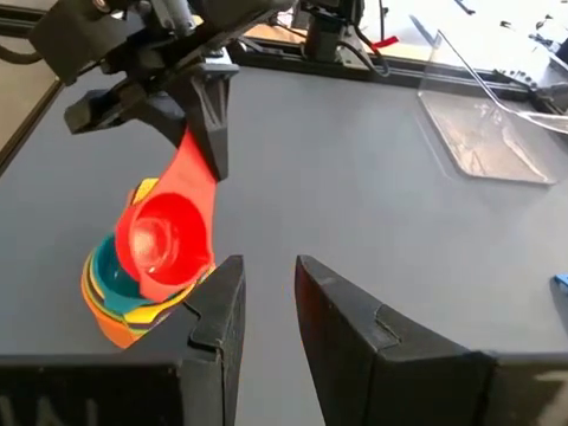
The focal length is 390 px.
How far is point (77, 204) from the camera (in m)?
0.375
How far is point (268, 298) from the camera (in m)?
0.329
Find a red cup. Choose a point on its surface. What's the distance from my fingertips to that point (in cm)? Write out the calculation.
Where the fingertips would meet: at (276, 279), depth ≈ 10.9 cm
Red cup: at (163, 228), depth ≈ 27.4 cm
Ahead = object depth − fingertip depth = 27.4 − 10.9 = 16.5 cm
Right of the fingertips ≈ -6.3 cm
Down from the fingertips ≈ -0.7 cm
Total distance = √(ahead² + right² + down²) = √(16.5² + (-6.3)² + (-0.7)²) = 17.7 cm
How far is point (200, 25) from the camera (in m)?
0.231
